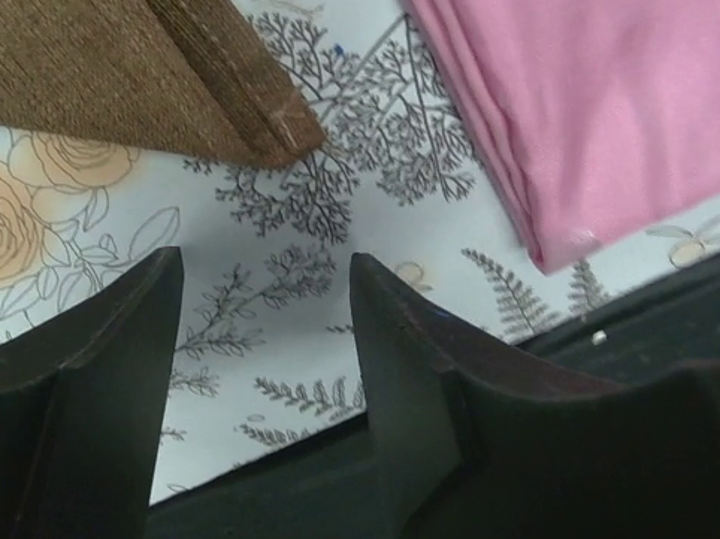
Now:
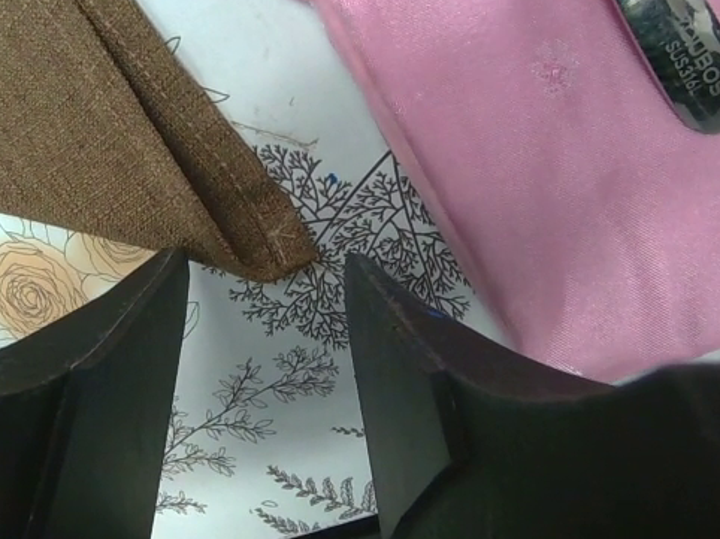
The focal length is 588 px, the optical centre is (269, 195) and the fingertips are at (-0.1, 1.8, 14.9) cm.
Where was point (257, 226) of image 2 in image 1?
[255, 109]
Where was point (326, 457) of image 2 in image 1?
[318, 359]
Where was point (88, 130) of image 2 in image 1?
[44, 0]
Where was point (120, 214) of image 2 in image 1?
[92, 102]
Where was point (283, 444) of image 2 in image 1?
[272, 352]
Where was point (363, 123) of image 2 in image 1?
out of view
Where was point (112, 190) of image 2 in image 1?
[81, 74]
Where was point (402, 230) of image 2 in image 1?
[411, 105]
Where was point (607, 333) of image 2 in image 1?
[615, 193]
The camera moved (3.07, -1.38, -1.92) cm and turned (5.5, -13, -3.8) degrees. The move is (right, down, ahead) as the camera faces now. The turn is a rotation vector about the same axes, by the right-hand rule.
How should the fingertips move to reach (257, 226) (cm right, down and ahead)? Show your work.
In image 1: (255, 109)
Lens distortion: small
With the camera's turn undone = (255, 109) rotated by (-5.5, 13, 3.8) degrees = (394, 169)
Parallax in x = 394 − 257 = 137 px
Pixels from centre = 394 − 269 = 125 px
Depth = (focal length × move right − pixels from centre × move ahead) / parallax = (588 × 3.07 − 125 × (-1.92)) / 137 = (1805.16 − (-240)) / 137 = 2045.16 / 137 = 14.9 cm
Right of the camera = (x − centre x) × depth / focal length = (257 − 269) × 14.9 / 588 = -0.3 cm
Down from the camera = (y − centre y) × depth / focal length = (226 − 195) × 14.9 / 588 = 0.8 cm
Offset = (right, down, depth) − fingertips = (-0.3, 0.8, 14.9) − (-0.1, 1.8, 14.9) = (-0.2, -1.0, 0.0) cm
Between the fingers? maybe
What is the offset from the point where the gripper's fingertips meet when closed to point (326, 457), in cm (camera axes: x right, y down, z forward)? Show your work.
In image 1: (318, 359)
Lens distortion: small
With the camera's turn undone = (318, 359) rotated by (-5.5, 13, 3.8) degrees = (447, 439)
Parallax in x = 447 − 326 = 121 px
Pixels from centre = 447 − 269 = 178 px
Depth = (focal length × move right − pixels from centre × move ahead) / parallax = (588 × 3.07 − 178 × (-1.92)) / 121 = (1805.16 − (-341.76)) / 121 = 2146.92 / 121 = 17.7 cm
Right of the camera = (x − centre x) × depth / focal length = (326 − 269) × 17.7 / 588 = 1.7 cm
Down from the camera = (y − centre y) × depth / focal length = (457 − 195) × 17.7 / 588 = 7.9 cm
Offset = (right, down, depth) − fingertips = (1.7, 7.9, 17.7) − (-0.1, 1.8, 14.9) = (1.8, 6.1, 2.8) cm
Between the fingers? no
